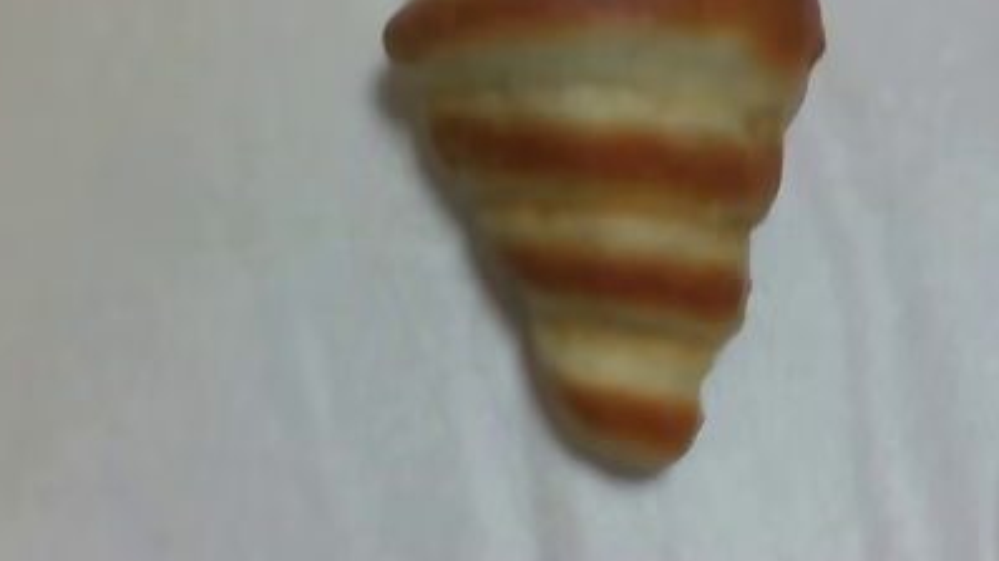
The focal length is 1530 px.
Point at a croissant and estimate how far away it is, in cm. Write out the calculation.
Location: (605, 44)
Opposite edges: (400, 8), (785, 123)
Size in pixels = √((785 - 400)² + (123 - 8)²) = 402 px
Physical size ≈ 7.8 cm
Depth = focal length × physical size / size in pixels = 1530 × 7.8 / 402 = 29.7 cm
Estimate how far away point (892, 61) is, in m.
0.330
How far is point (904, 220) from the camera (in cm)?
33.2
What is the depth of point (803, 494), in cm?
33.2
